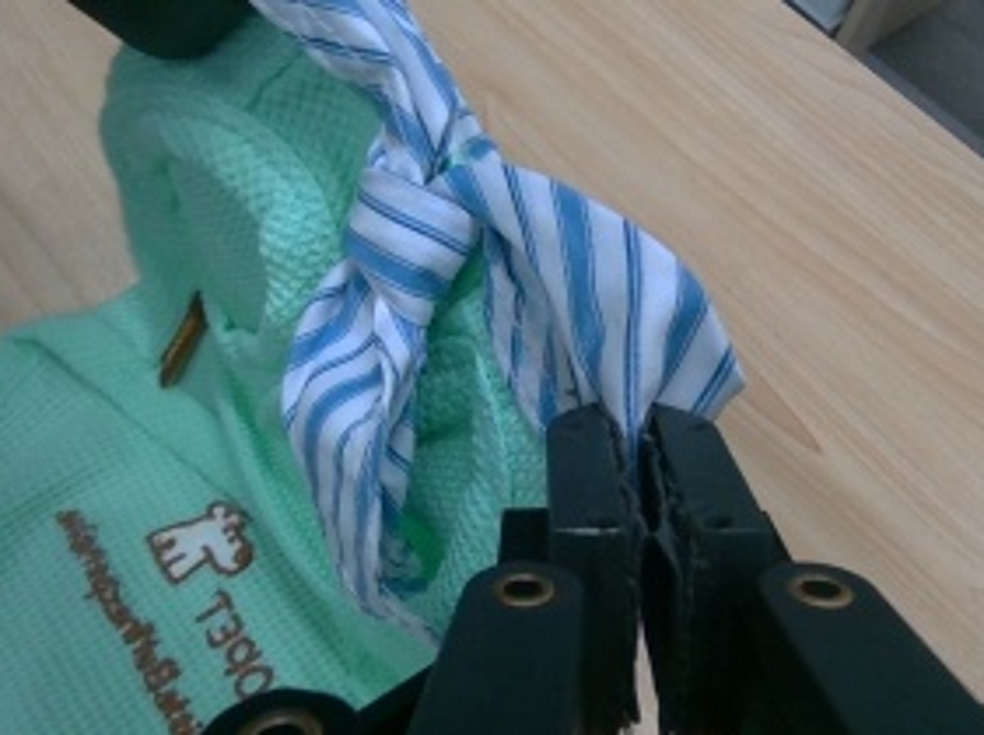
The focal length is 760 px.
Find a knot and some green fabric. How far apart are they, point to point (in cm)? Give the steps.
Knot: at (414, 236), depth ≈ 10.1 cm
Green fabric: at (43, 638), depth ≈ 17.6 cm
Difference in the image plane ≈ 12.6 cm
Depth difference = 17.6 - 10.1 = 7.5 cm
Straight-line distance = √(difference in the image plane² + depth difference²) = √(12.6² + 7.5²) = 14.7 cm
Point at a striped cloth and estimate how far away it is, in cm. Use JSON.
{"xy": [607, 334], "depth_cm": 9.5}
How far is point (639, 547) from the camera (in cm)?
8.4
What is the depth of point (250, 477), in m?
0.194
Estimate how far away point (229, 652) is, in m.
0.181
